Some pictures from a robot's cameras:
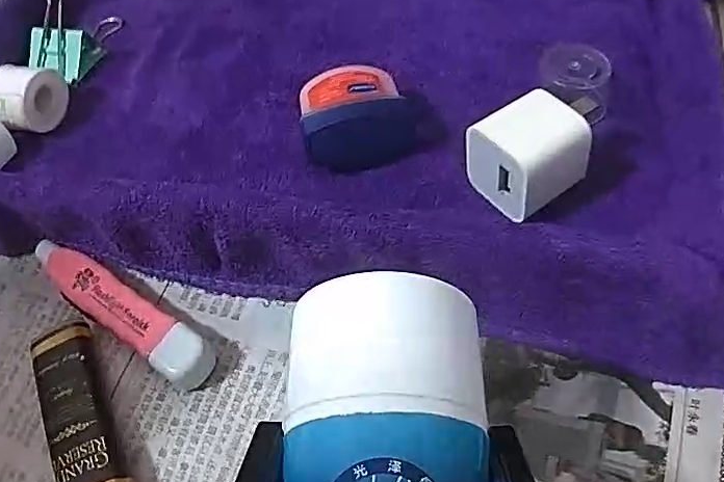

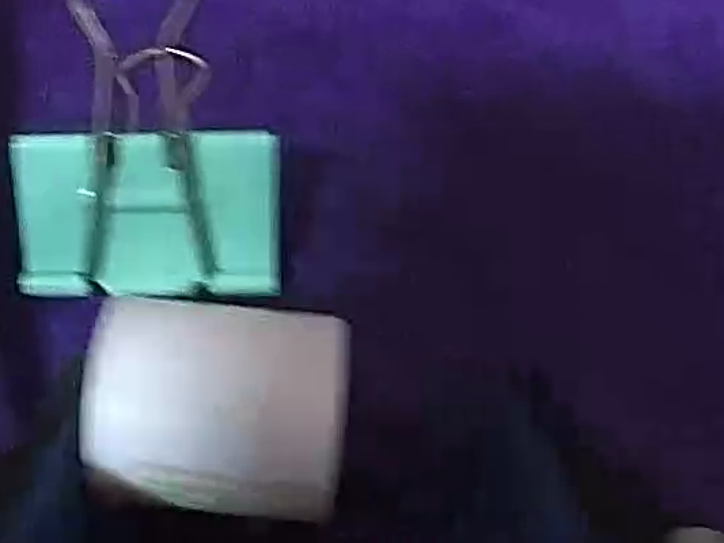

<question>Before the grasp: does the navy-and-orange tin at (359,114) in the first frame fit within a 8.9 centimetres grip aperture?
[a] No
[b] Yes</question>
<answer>[b]</answer>
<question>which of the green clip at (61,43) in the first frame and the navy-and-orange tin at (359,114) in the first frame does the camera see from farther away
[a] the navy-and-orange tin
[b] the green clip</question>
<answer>[b]</answer>
